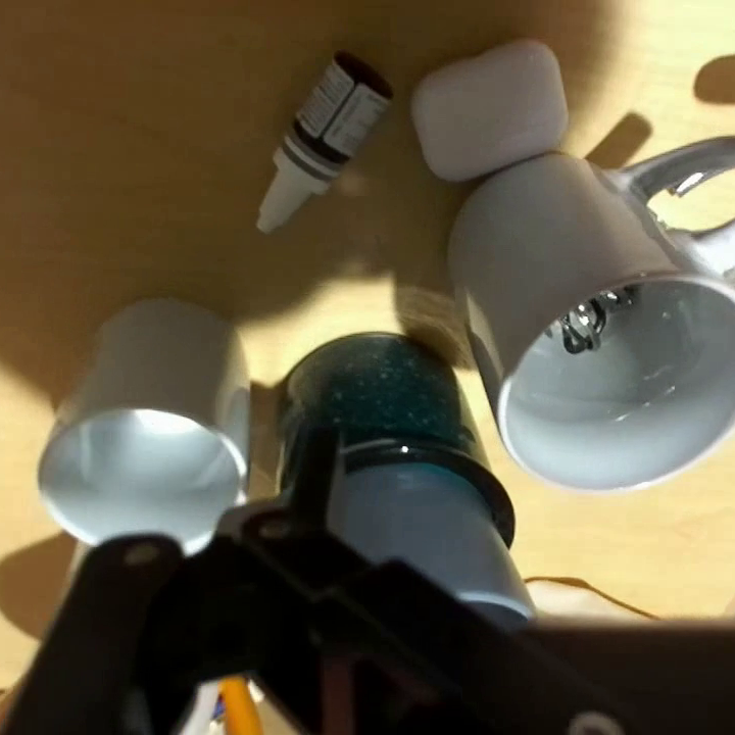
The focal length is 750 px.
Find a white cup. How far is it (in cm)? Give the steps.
Location: (617, 411)
Endpoints: (620, 169), (651, 483)
Span in the image = sqrt((651 - 620)^2 + (483 - 169)^2) = 316 px
Actual span ≈ 12.2 cm
Distance from the camera = focal length * actual span / span in the image = 750 * 12.2 / 316 = 29.0 cm
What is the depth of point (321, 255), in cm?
33.0
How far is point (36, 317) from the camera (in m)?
0.329
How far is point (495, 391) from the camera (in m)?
0.237
